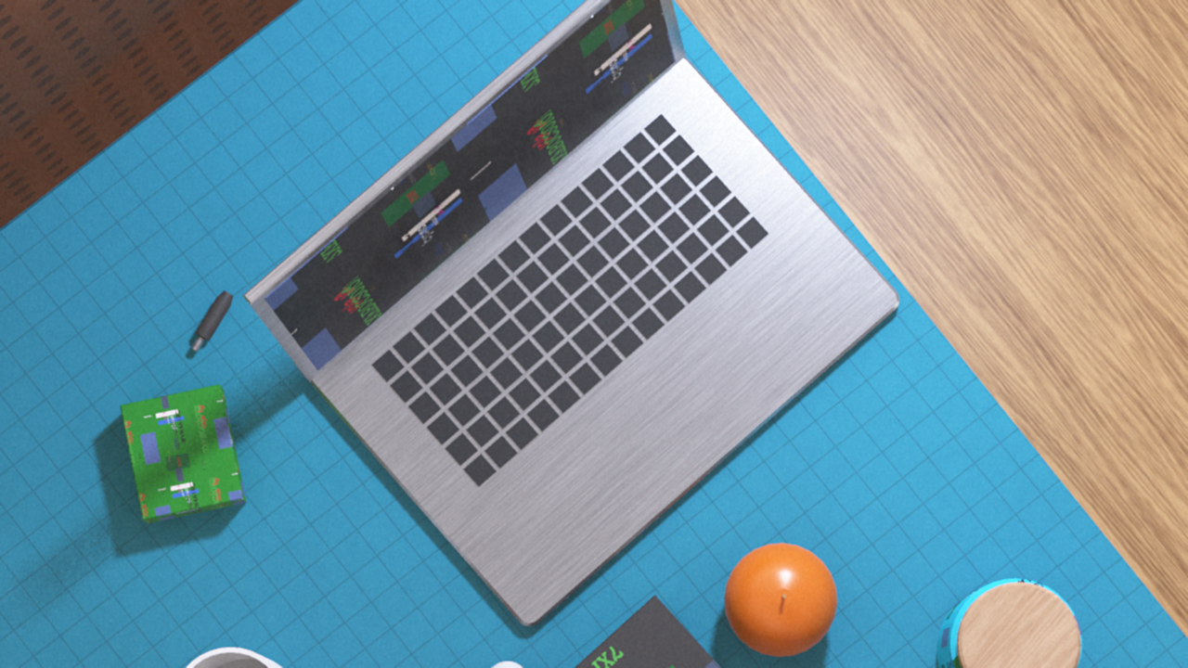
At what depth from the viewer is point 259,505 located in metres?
2.50

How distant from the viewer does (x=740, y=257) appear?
2510mm

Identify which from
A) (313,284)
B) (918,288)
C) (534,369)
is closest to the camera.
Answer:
(313,284)

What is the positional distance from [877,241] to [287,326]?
103.2 centimetres

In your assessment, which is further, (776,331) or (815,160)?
(815,160)

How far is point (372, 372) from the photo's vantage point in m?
2.50

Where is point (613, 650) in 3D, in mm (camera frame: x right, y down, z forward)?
(13, 207, 2407)

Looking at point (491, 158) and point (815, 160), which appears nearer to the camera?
point (491, 158)

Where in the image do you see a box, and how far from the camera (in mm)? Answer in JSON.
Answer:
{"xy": [183, 454], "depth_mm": 2473}

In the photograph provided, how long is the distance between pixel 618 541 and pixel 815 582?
143 millimetres

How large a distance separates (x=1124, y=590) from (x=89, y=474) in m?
0.71

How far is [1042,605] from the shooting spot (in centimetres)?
237.5

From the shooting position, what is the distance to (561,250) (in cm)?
251.0

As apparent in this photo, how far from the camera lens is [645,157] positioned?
8.263 feet

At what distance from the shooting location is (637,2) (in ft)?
7.78

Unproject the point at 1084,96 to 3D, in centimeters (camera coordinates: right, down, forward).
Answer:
(44.3, -21.5, 331.9)

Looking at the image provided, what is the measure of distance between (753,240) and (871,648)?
0.948 feet

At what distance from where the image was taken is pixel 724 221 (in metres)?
2.51
